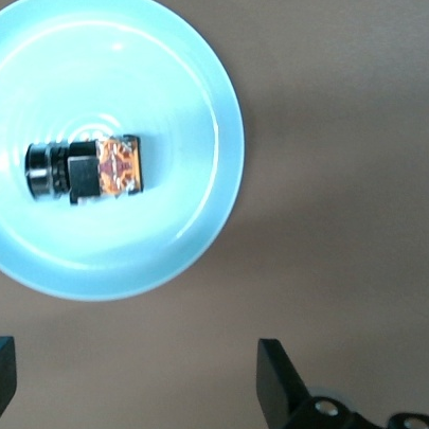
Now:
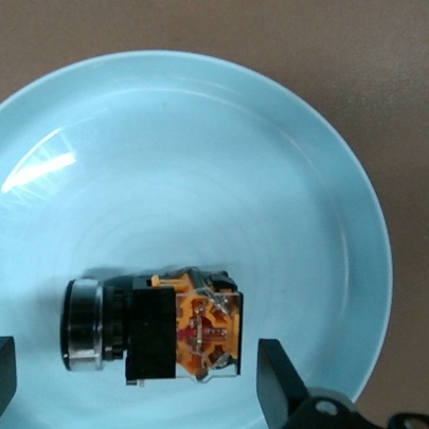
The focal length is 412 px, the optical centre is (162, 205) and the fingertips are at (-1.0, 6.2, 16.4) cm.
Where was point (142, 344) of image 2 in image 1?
[77, 175]
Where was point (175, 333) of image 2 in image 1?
[97, 166]
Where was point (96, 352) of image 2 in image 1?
[50, 187]
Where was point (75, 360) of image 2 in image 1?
[38, 192]
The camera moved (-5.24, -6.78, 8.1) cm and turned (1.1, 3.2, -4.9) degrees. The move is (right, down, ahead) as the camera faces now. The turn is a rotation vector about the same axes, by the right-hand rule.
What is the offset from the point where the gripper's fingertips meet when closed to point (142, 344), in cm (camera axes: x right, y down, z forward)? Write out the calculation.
Match in image 1: (77, 175)
Lens distortion: small
Without the rotation = (77, 175) rotated by (-1.1, -3.2, 4.9) degrees = (55, 174)
Disparity in y = 174 - 344 = -170 px
Pixels from centre = 174 - 205 = -31 px
Depth = (focal length × move down - pixels from centre × move ahead) / disparity = (412 × (-6.78) - (-31) × 8.1) / (-170) = (-2793.36 - (-251.1)) / (-170) = -2542.26 / (-170) = 15.0 cm
Right of the camera = (x - centre x) × depth / focal length = (142 - 162) × 15.0 / 412 = -0.7 cm
Down from the camera = (y - centre y) × depth / focal length = (344 - 205) × 15.0 / 412 = 5.1 cm
From the fingertips = (right, down, depth) - fingertips = (-0.7, 5.1, 15.0) - (-1.0, 6.2, 16.4) = (0.3, -1.1, -1.4) cm
Would closing now pinch that exact spot? maybe
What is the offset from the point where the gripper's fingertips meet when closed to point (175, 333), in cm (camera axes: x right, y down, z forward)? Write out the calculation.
Match in image 1: (97, 166)
Lens distortion: small
Without the rotation = (97, 166) rotated by (-1.1, -3.2, 4.9) degrees = (77, 167)
Disparity in y = 167 - 333 = -166 px
Pixels from centre = 167 - 205 = -38 px
Depth = (focal length × move down - pixels from centre × move ahead) / disparity = (412 × (-6.78) - (-38) × 8.1) / (-166) = (-2793.36 - (-307.8)) / (-166) = -2485.56 / (-166) = 15.0 cm
Right of the camera = (x - centre x) × depth / focal length = (175 - 162) × 15.0 / 412 = 0.5 cm
Down from the camera = (y - centre y) × depth / focal length = (333 - 205) × 15.0 / 412 = 4.7 cm
From the fingertips = (right, down, depth) - fingertips = (0.5, 4.7, 15.0) - (-1.0, 6.2, 16.4) = (1.5, -1.5, -1.4) cm
Would closing now pinch that exact spot? maybe
